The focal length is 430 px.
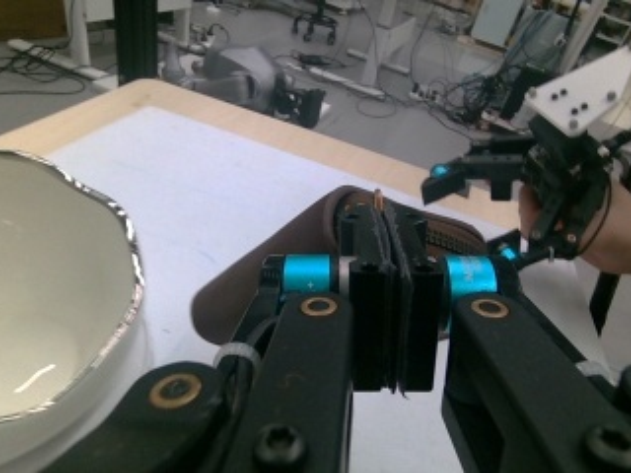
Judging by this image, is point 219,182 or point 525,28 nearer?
point 219,182

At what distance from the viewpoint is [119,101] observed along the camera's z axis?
0.524 metres

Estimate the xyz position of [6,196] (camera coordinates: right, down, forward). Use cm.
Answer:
(-14.4, -1.9, 20.9)

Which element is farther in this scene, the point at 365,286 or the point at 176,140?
the point at 176,140

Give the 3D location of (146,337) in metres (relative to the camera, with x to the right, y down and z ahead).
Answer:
(-0.095, 0.057, 0.247)

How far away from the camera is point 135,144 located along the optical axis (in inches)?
16.76

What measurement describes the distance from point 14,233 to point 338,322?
0.213m

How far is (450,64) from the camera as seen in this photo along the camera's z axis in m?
3.356

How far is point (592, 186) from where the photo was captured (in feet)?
0.916

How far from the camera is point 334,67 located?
275.5 centimetres

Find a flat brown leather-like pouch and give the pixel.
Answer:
(318, 245)

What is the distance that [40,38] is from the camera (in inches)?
84.43

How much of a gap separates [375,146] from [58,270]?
1.874 m

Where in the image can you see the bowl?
(12, 286)

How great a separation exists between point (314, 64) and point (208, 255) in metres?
2.644

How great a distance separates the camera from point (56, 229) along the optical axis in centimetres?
21.7

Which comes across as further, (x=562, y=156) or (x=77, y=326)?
(x=562, y=156)

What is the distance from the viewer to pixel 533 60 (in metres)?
2.492

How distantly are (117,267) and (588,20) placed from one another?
2.961 metres
